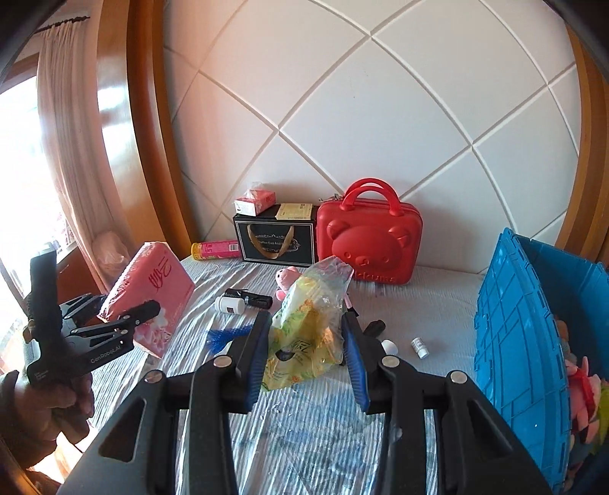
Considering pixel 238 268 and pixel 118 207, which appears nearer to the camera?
pixel 238 268

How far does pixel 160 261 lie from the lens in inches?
9.26

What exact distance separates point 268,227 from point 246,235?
0.09 metres

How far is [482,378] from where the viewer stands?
0.30 metres

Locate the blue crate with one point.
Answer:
(514,335)

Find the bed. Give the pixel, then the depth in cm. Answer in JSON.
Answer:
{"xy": [304, 437], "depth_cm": 36.2}

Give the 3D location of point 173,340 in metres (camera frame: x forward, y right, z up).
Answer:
(0.563, -0.372, -0.234)

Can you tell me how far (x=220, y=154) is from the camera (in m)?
0.78

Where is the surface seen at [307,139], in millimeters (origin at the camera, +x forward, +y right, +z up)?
(663, 11, 369)

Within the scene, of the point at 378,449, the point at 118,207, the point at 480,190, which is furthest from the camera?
the point at 118,207

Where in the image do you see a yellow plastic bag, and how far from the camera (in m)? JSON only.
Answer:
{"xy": [308, 323], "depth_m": 0.119}

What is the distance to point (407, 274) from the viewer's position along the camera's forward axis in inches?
25.17

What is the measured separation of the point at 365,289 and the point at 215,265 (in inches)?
21.64

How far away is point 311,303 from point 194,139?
92.1cm

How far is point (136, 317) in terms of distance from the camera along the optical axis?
185 millimetres

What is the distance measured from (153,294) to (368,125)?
2.164 feet

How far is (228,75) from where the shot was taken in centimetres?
58.4

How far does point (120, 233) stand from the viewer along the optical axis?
1263 mm

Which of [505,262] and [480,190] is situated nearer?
[505,262]

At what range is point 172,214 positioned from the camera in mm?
879
